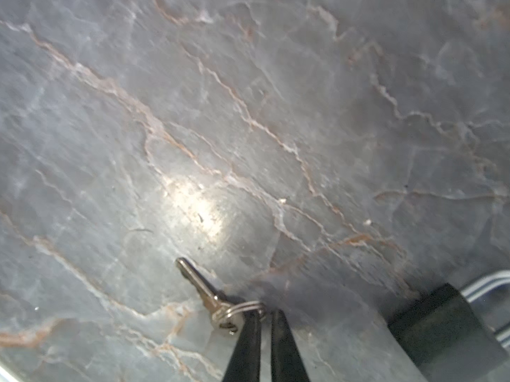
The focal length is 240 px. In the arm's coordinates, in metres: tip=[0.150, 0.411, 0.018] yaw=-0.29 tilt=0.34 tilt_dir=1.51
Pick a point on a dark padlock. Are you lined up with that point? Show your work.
Dark padlock: pixel (446, 340)
Going straight down, the gripper lands at: (263, 312)
Error right in the image ≈ 0.066 m
Error up in the image ≈ 0.001 m
Image right, in the arm's axes = (cos(yaw), sin(yaw)) = (cos(-0.29), sin(-0.29)) = (0.958, -0.286)
Image up, in the arm's axes = (-sin(yaw), cos(yaw)) = (0.286, 0.958)
Move = error right · image right + error up · image up = 0.066 · (0.958, -0.286) + 0.001 · (0.286, 0.958) = (0.064, -0.018) m
New position = tip + move = (0.150, 0.411) + (0.064, -0.018) = (0.214, 0.393) m
Distance to move = √(0.064² + (-0.018)²) = 0.066 m
Lined up (within 0.02 m)? 0.066 ≥ 0.02, so no
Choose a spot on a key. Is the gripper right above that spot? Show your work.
Key: pixel (197, 282)
Going straight down, the gripper lands at: (263, 312)
Error right in the image ≈ -0.029 m
Error up in the image ≈ 0.012 m
Image right, in the arm's axes = (cos(yaw), sin(yaw)) = (cos(-0.29), sin(-0.29)) = (0.958, -0.286)
Image up, in the arm's axes = (-sin(yaw), cos(yaw)) = (0.286, 0.958)
Move = error right · image right + error up · image up = -0.029 · (0.958, -0.286) + 0.012 · (0.286, 0.958) = (-0.024, 0.020) m
New position = tip + move = (0.150, 0.411) + (-0.024, 0.020) = (0.126, 0.431) m
Distance to move = √((-0.024)² + 0.020²) = 0.031 m
Lined up (within 0.02 m)? 0.031 ≥ 0.02, so no
